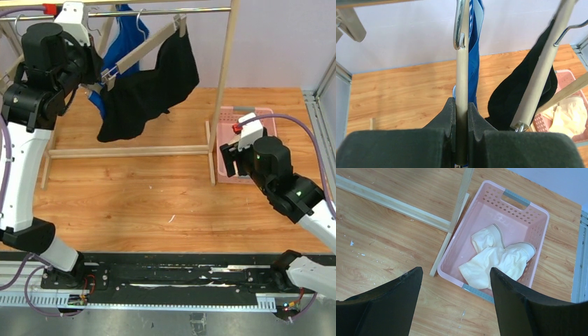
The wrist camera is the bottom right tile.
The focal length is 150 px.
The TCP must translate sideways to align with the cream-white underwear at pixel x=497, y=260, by 9.3 cm right.
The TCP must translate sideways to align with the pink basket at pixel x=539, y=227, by 22.6 cm right.
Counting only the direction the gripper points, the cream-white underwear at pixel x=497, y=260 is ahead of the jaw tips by 14.4 cm.
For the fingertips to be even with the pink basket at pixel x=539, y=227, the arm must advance 24.8 cm.
